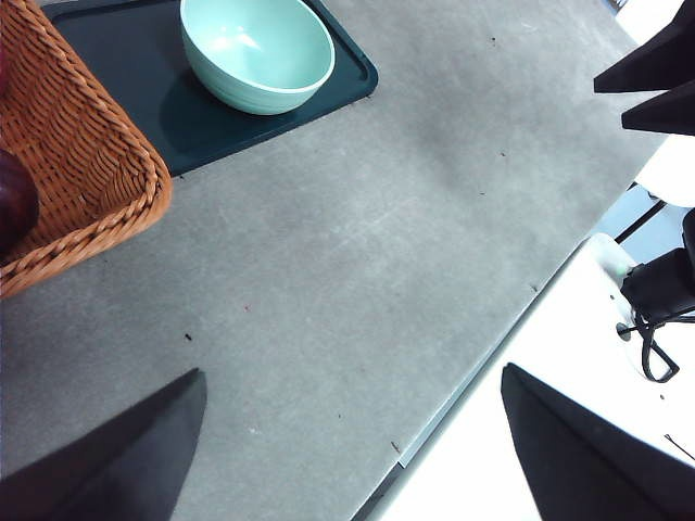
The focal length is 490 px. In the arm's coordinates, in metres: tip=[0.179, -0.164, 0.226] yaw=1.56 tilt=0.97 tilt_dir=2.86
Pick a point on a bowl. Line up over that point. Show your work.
Bowl: pixel (257, 52)
Spot straight below the gripper: (226, 491)
Offset right in the picture ≈ -0.026 m (as if seen from straight overhead; perspective puts the point's pixel right of the landing spot)
Offset up in the picture ≈ 0.349 m
Picture right, in the arm's axes = (cos(yaw), sin(yaw)) = (cos(1.56), sin(1.56)) = (0.011, 1.000)
Picture up, in the arm's axes = (-sin(yaw), cos(yaw)) = (-1.000, 0.011)
Move = offset right * picture right + offset up * picture up = -0.026 * (0.011, 1.000) + 0.349 * (-1.000, 0.011) = (-0.349, -0.022) m
Target = tip + move = (0.179, -0.164) + (-0.349, -0.022) = (-0.170, -0.186) m
Length of the move = sqrt((-0.349)^2 + (-0.022)^2) = 0.350 m
Lined up before moving (within 0.02 m)? 0.350 >= 0.02, so no
